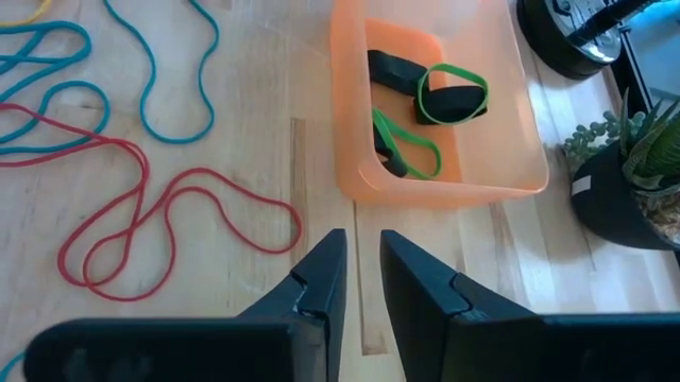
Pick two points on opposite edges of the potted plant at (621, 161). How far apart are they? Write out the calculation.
Real size ≈ 10.8 cm
Edge pixels: (621, 114), (621, 244)
Size in pixels = 244 - 114 = 130 px
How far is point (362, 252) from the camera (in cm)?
22.9
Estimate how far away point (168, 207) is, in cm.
19.4
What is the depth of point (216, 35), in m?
0.24
